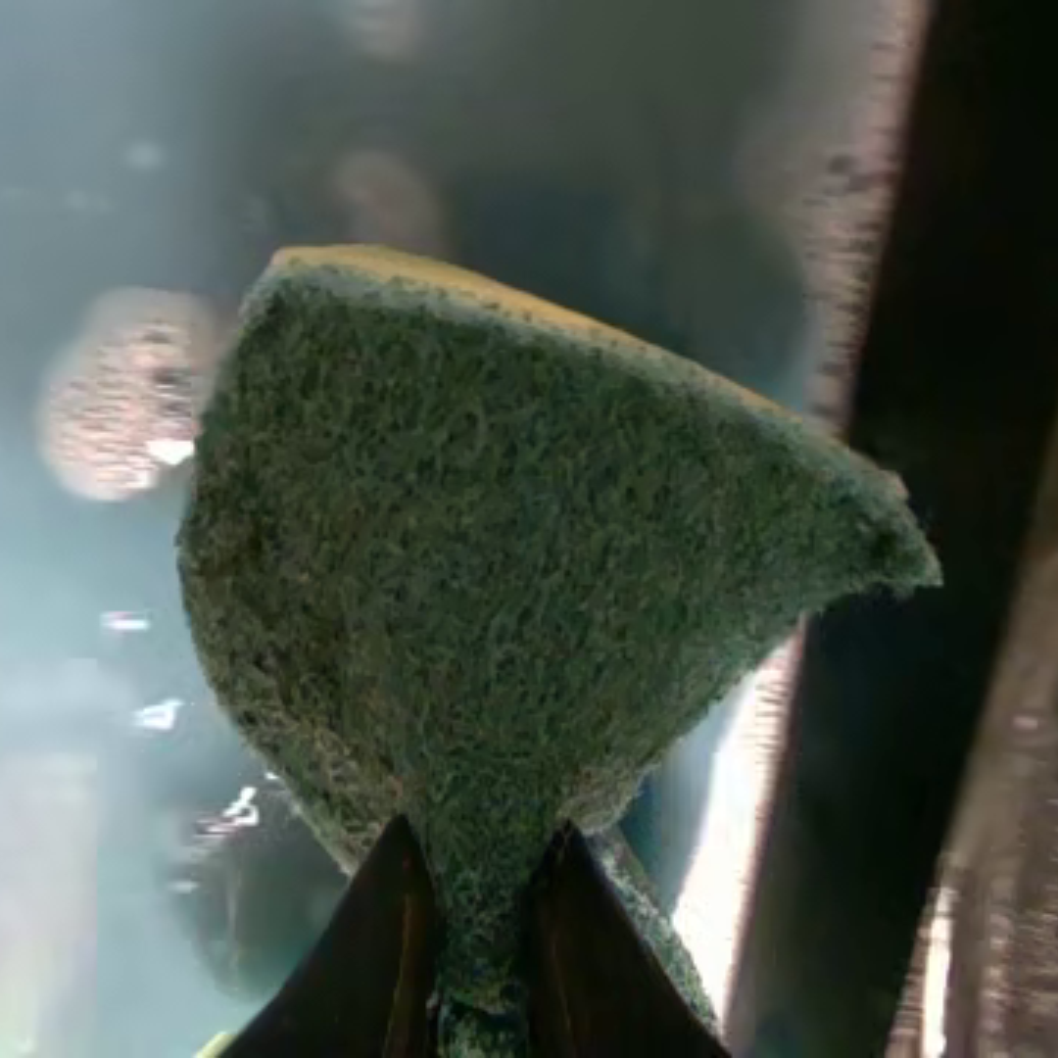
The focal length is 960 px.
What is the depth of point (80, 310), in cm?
11.3
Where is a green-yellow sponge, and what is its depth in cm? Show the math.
Pixel: (504, 592)
Endpoints: (220, 372), (660, 757)
Size in pixels = √((660 − 220)² + (757 − 372)²) = 585 px
Actual size ≈ 5.6 cm
Distance = focal length × actual size ÷ size in pixels = 960 × 5.6 ÷ 585 = 9.2 cm
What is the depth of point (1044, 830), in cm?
13.0
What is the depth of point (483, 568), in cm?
8.8
